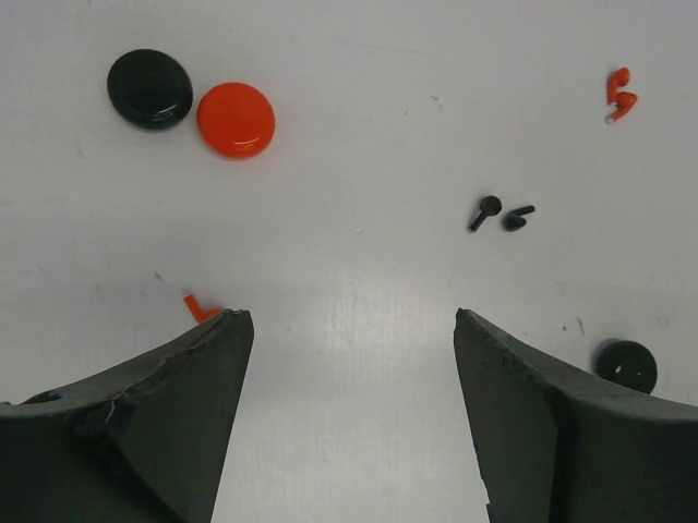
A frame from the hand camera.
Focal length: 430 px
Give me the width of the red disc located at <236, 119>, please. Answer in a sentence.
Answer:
From the image, the width of the red disc located at <236, 119> is estimated at 4.7cm.
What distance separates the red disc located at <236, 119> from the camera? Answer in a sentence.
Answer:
The red disc located at <236, 119> has a depth from the camera of 26.9cm.
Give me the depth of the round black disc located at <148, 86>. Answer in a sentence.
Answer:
Seen from the camera, the round black disc located at <148, 86> lies at a depth of 25.8cm.
